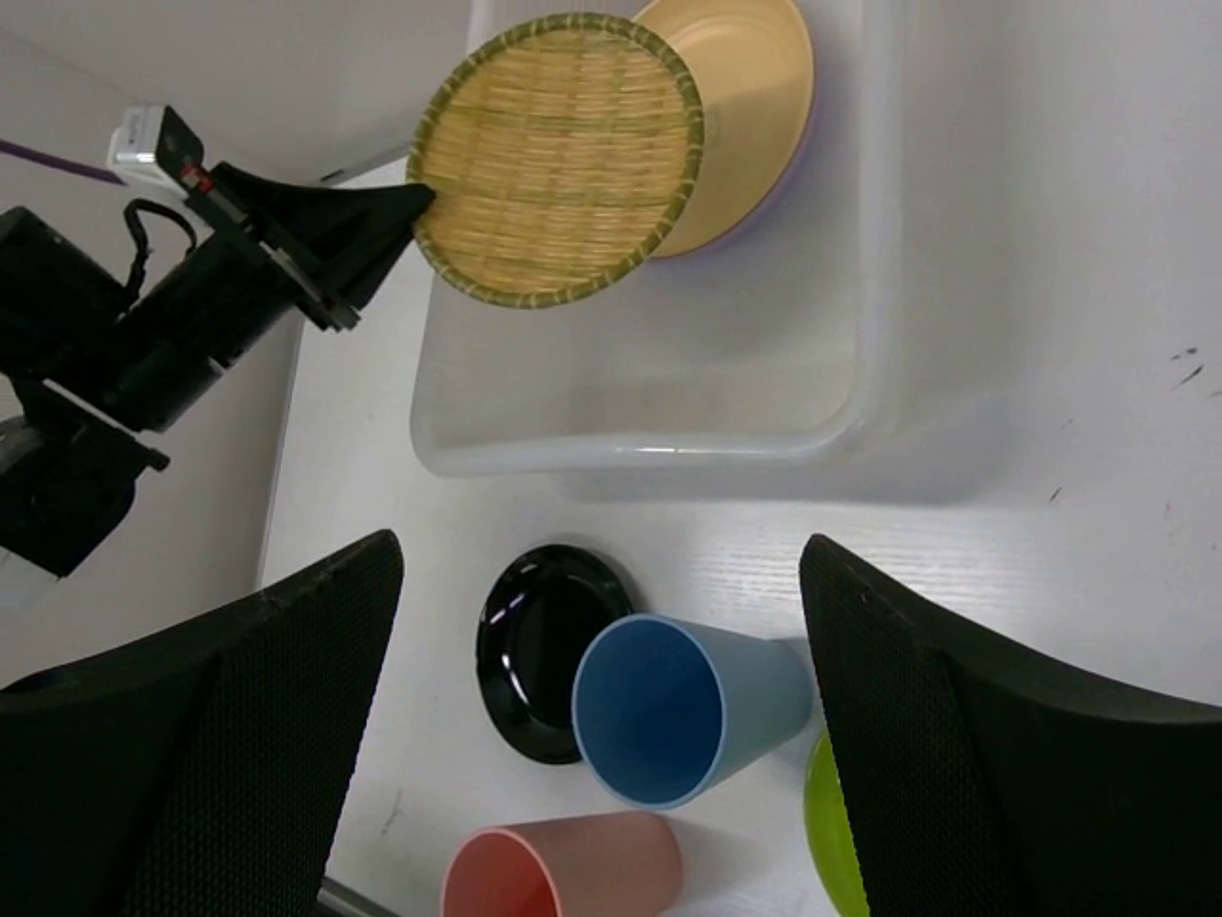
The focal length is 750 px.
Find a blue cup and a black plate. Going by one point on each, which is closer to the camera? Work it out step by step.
Blue cup: pixel (680, 702), depth ≈ 42.2 cm
Black plate: pixel (558, 593), depth ≈ 53.8 cm
Depths: 42.2 < 53.8
Closer: blue cup
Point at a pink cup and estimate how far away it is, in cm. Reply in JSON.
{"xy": [596, 864], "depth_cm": 39.2}
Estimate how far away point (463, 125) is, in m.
0.439
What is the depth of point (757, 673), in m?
0.369
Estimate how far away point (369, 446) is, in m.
0.728
